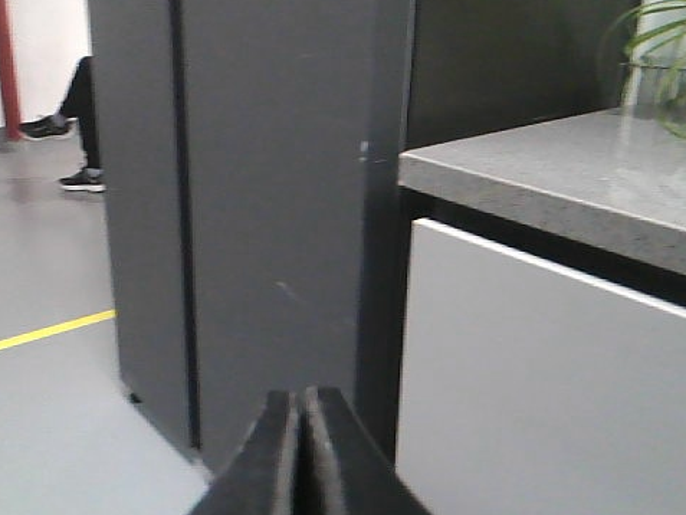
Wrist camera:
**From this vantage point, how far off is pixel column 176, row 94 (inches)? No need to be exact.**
About 50 inches.

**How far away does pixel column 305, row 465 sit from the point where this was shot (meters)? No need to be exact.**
0.10 meters.

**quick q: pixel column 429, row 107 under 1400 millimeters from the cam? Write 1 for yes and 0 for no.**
1

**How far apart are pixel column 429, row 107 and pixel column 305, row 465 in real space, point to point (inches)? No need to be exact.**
It's about 36 inches.

